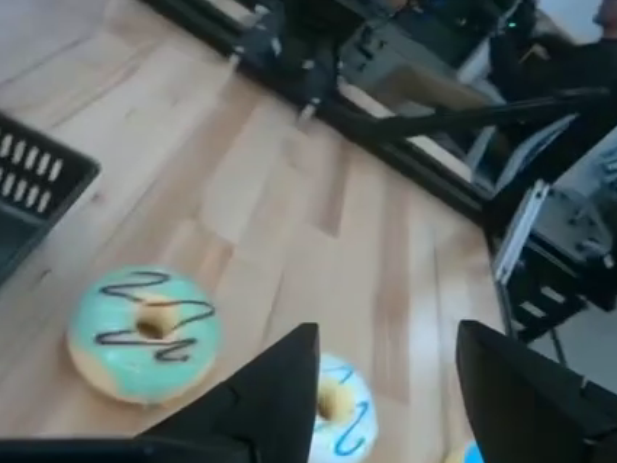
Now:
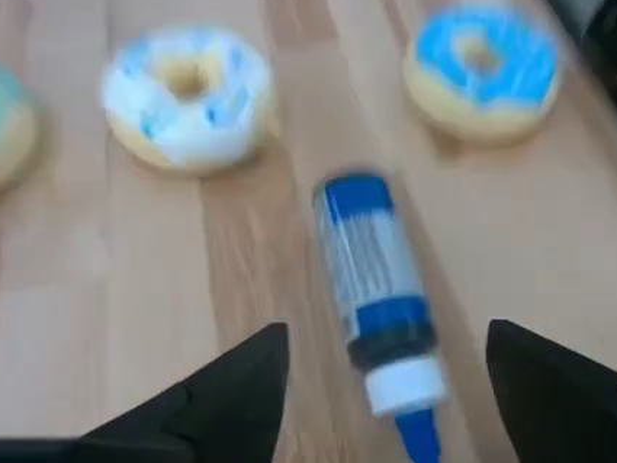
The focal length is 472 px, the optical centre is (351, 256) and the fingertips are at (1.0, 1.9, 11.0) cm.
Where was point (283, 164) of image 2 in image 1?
out of view
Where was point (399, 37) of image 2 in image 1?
[445, 438]
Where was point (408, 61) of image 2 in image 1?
out of view
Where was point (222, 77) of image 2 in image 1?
[350, 416]
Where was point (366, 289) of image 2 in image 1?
out of view
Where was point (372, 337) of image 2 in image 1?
out of view
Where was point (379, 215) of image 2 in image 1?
out of view
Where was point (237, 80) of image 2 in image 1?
[359, 425]
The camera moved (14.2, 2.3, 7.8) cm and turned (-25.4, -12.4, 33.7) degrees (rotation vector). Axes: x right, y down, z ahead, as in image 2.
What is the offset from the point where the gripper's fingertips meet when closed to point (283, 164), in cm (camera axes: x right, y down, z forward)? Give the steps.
Same point in image 1: out of view, so can't triangulate
Depth: about 23.7 cm
Right of the camera = (x - centre x) * depth / focal length = (283 - 351) * 23.7 / 472 = -3.4 cm
Down from the camera = (y - centre y) * depth / focal length = (164 - 256) * 23.7 / 472 = -4.6 cm
Offset = (right, down, depth) - fingertips = (-3.4, -4.6, 23.7) - (1.0, 1.9, 11.0) = (-4.4, -6.5, 12.7) cm
Between the fingers? no
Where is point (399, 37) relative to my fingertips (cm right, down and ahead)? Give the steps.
Same point in image 1: (445, 438)
Lens distortion: small
Corrected for the turn = (445, 438) rotated by (25.4, 12.4, -33.7) degrees = (577, 121)
Disparity in x = 577 - 399 = 178 px
Pixels from centre = 577 - 351 = 226 px
Depth = (focal length * move right - pixels from centre * move ahead) / disparity = (472 * 14.2 - 226 * 7.8) / 178 = (6702.4 - 1762.8) / 178 = 4939.6 / 178 = 27.8 cm
Right of the camera: about 2.9 cm
Down from the camera: about -13.1 cm
Offset = (right, down, depth) - fingertips = (2.9, -13.1, 27.8) - (1.0, 1.9, 11.0) = (1.9, -15.0, 16.8) cm
Between the fingers? no
